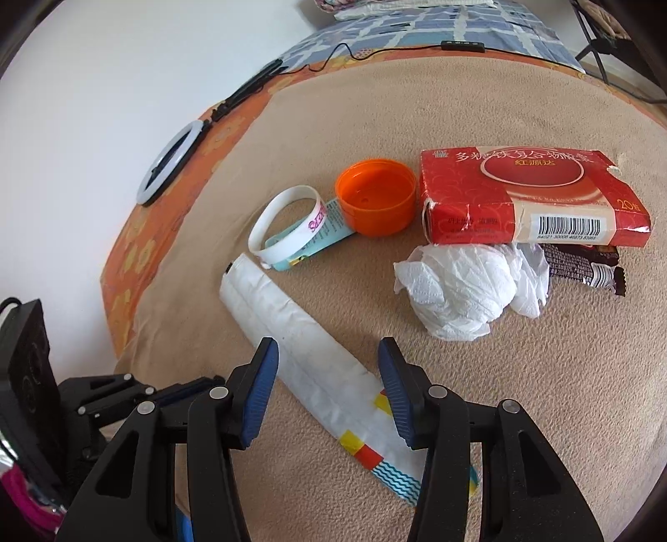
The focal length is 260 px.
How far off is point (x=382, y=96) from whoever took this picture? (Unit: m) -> Estimated at 0.211 m.
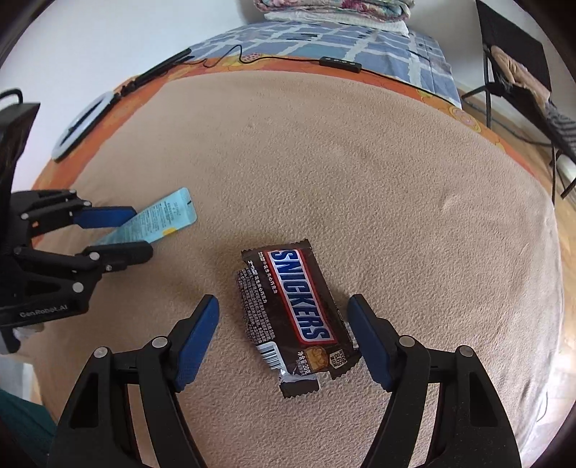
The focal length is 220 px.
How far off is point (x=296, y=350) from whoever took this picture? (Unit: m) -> Estimated at 0.100 m.
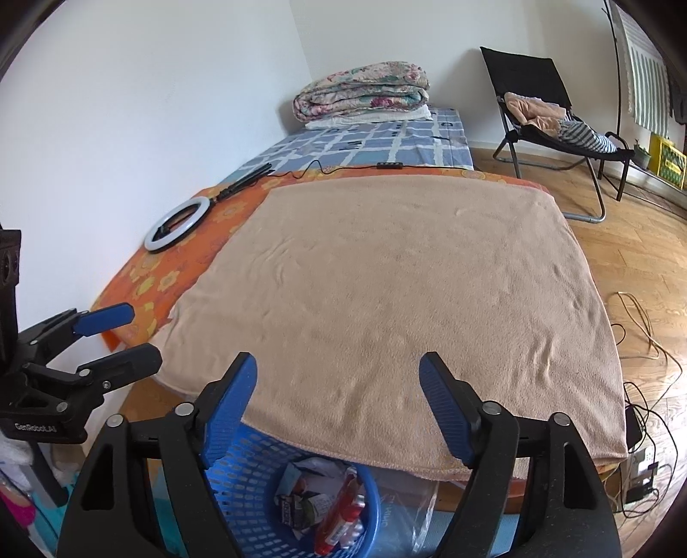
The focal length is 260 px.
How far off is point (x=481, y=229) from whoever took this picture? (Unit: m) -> Estimated at 0.381 m.
